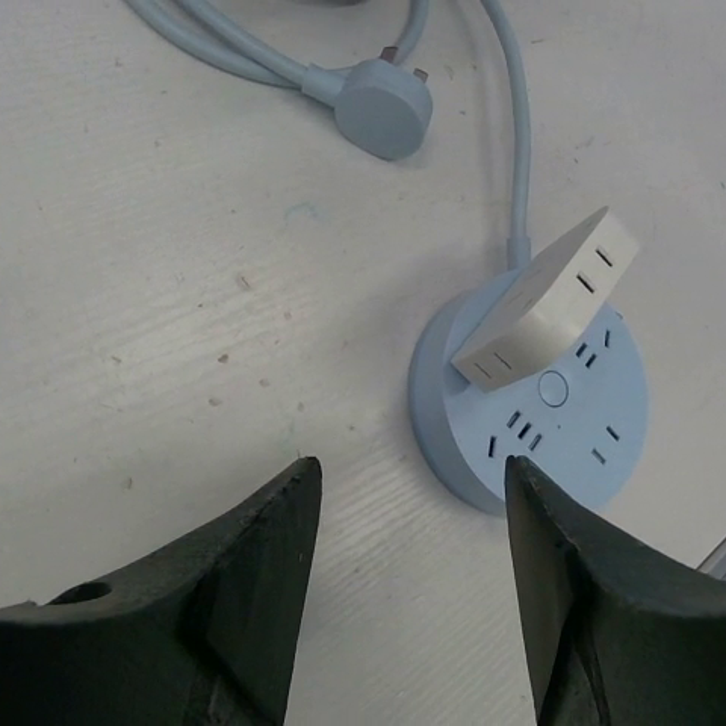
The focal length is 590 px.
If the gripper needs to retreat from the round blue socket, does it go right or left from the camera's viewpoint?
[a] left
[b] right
a
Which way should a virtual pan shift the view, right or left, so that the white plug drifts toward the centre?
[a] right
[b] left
a
